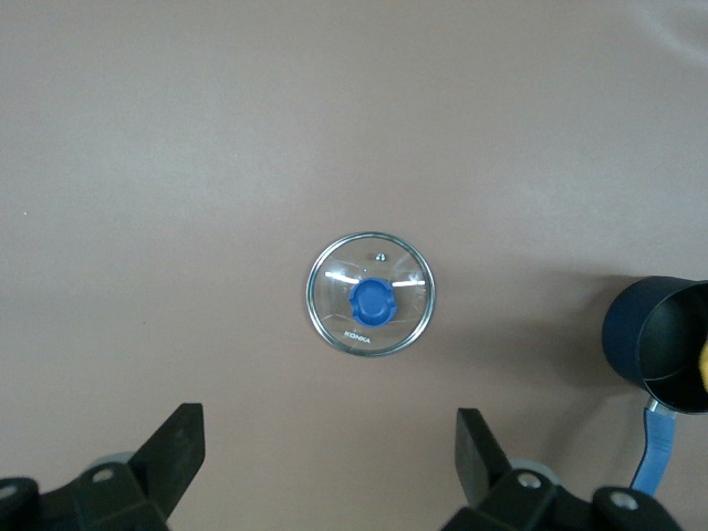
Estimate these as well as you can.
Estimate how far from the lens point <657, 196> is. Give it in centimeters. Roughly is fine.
Depth: 59 cm.

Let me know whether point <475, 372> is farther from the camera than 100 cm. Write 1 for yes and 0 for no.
0

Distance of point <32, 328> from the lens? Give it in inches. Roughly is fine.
Somewhere near 23 in.

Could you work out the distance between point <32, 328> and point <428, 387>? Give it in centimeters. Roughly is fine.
About 55 cm.

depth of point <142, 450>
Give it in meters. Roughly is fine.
It's roughly 0.12 m from the lens.

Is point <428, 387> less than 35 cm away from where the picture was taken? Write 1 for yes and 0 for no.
0

